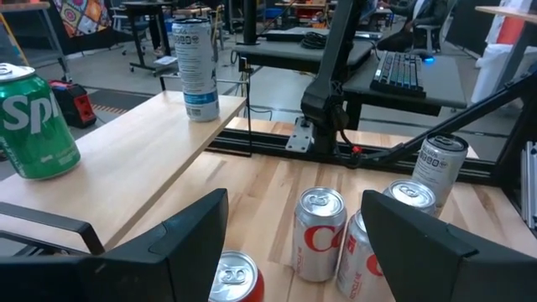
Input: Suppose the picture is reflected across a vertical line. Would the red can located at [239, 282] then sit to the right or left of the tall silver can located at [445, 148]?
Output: Right
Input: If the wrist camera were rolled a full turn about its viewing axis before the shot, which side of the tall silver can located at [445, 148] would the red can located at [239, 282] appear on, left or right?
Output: Left
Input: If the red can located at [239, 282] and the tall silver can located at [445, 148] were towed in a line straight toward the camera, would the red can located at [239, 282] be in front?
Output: Yes
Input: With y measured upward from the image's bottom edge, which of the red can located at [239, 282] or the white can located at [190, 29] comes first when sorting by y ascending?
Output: The red can
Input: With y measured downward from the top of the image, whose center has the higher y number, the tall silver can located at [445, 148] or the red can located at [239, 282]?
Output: The red can
